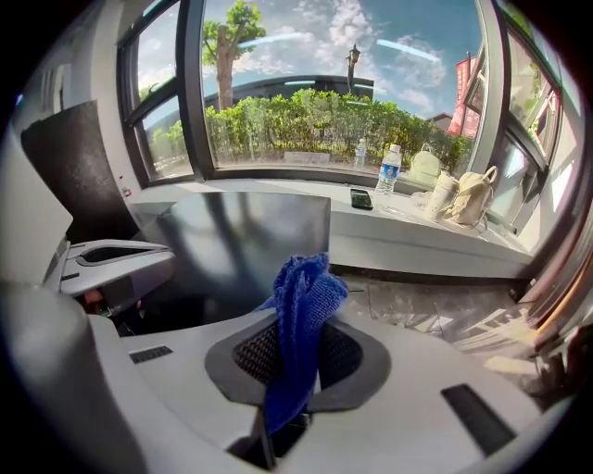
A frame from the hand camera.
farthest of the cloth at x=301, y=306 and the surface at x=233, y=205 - the surface at x=233, y=205
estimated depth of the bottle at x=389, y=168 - 39 cm
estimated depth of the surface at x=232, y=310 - 12 cm
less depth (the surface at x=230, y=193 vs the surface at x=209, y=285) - the surface at x=209, y=285
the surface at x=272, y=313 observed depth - 8 cm
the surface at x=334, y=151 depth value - 66 cm
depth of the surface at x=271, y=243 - 20 cm
